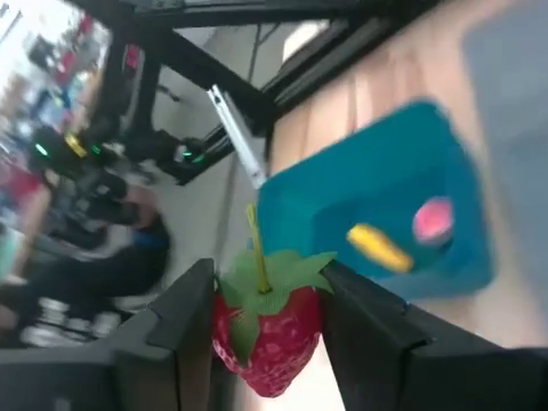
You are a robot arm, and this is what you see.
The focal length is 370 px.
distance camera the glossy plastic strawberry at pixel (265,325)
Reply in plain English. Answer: The depth of the glossy plastic strawberry at pixel (265,325) is 9.0 centimeters.
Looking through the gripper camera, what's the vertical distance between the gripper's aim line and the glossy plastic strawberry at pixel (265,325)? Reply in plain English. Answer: In the end effector's frame, the glossy plastic strawberry at pixel (265,325)'s up/down displacement from the approach line is 0.3 centimeters down.
